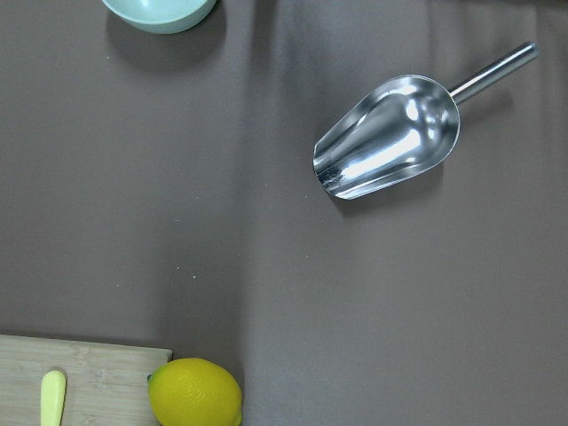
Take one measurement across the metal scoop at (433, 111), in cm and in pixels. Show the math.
True size ≈ 20.1 cm
Endpoints: (315, 171), (499, 79)
Size in the image = √((499 - 315)² + (171 - 79)²) = 206 px
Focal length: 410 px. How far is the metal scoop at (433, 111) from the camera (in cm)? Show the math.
Depth = focal length × true size / size in the image = 410 × 20.1 / 206 = 40.0 cm
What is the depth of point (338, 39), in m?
0.451
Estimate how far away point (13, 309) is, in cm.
42.1
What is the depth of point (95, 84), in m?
0.448
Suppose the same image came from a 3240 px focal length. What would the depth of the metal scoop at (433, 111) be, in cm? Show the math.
Depth = focal length × true size / size in the image = 3240 × 20.1 / 206 = 316.1 cm
